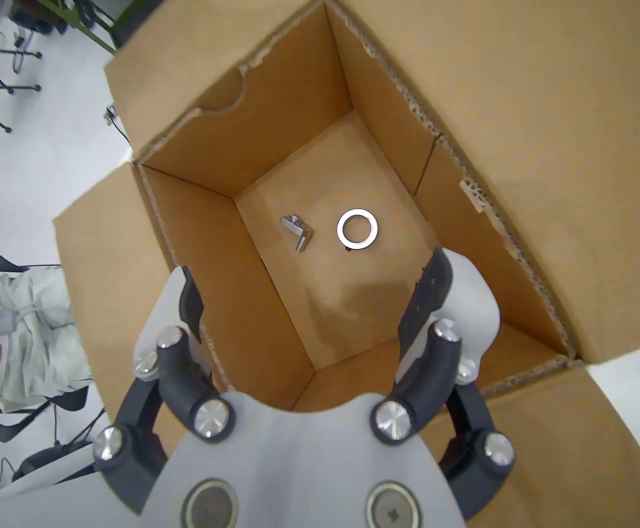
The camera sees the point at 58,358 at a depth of 626 millimeters.
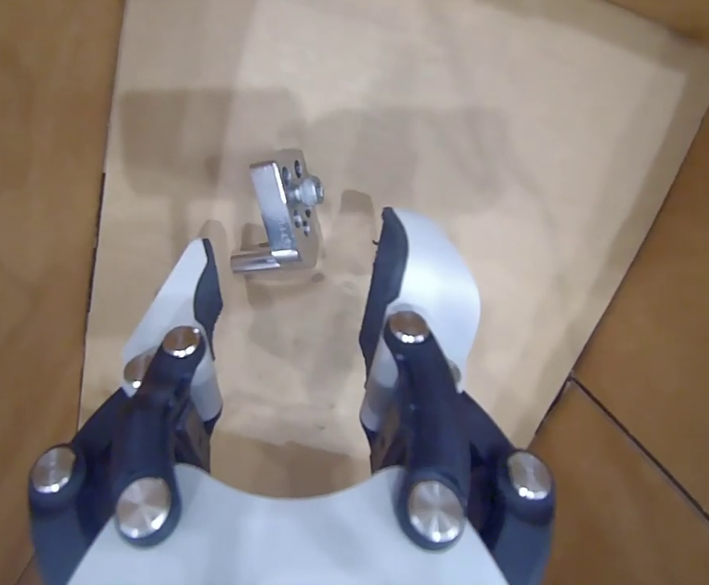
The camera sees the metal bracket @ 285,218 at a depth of 123 millimeters.
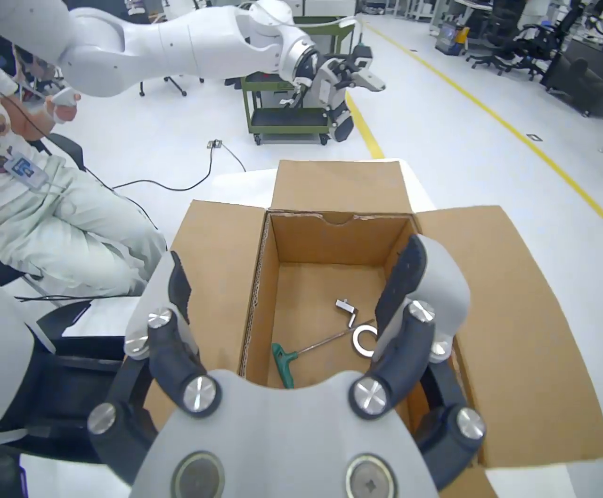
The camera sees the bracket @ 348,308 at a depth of 396 millimeters.
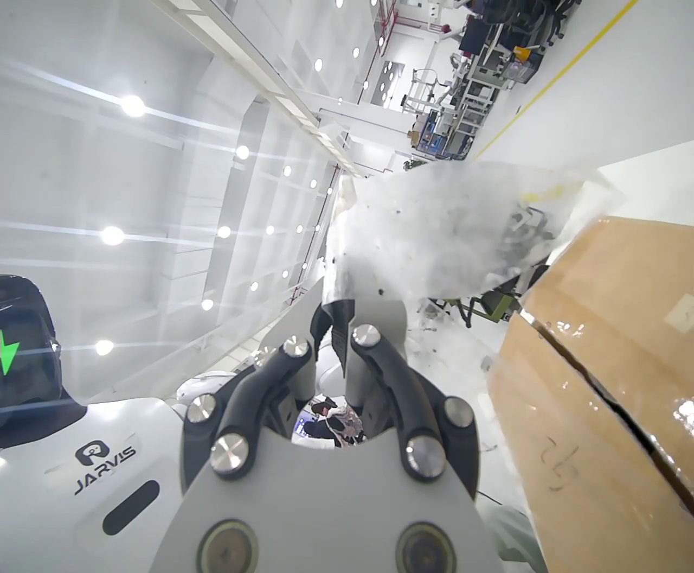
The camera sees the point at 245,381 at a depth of 74 millimeters.
